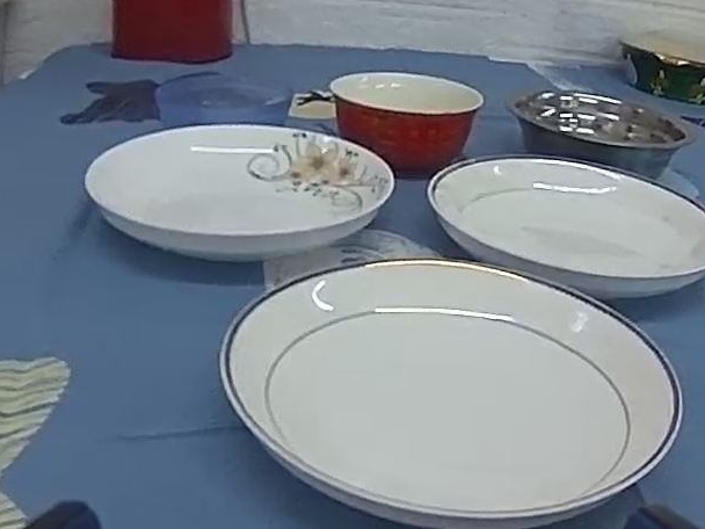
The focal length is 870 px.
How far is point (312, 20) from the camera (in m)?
1.005
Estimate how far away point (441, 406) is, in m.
0.345
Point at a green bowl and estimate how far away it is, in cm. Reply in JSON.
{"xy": [685, 67], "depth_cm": 89.8}
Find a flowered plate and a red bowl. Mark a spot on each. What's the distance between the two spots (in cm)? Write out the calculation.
Flowered plate: at (239, 189), depth ~ 54.6 cm
Red bowl: at (407, 120), depth ~ 56.0 cm
Gap in the image plane ~ 11.8 cm
Depth gap = 56.0 - 54.6 = 1.4 cm
Distance = sqrt(gap in the image plane**2 + depth gap**2) = sqrt(11.8**2 + 1.4**2) = 11.9 cm
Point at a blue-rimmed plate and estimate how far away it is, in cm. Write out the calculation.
Location: (450, 395)
Opposite edges: (220, 371), (680, 422)
Apparent span = sqrt((680 - 220)**2 + (422 - 371)**2) = 463 px
True span ~ 17.4 cm
Depth = focal length * true span / apparent span = 870 * 17.4 / 463 = 32.7 cm
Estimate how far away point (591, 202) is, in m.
0.547
